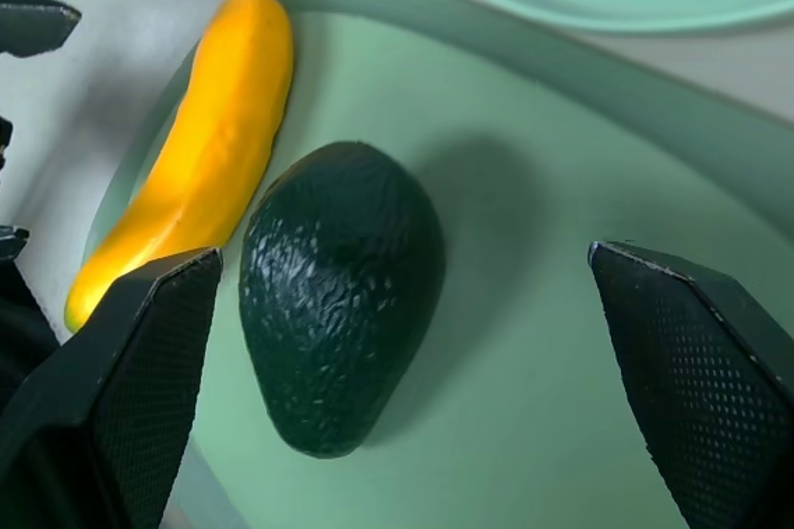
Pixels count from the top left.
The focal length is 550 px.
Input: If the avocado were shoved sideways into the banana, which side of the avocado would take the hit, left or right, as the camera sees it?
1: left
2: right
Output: 1
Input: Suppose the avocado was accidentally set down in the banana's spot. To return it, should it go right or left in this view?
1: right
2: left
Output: 1
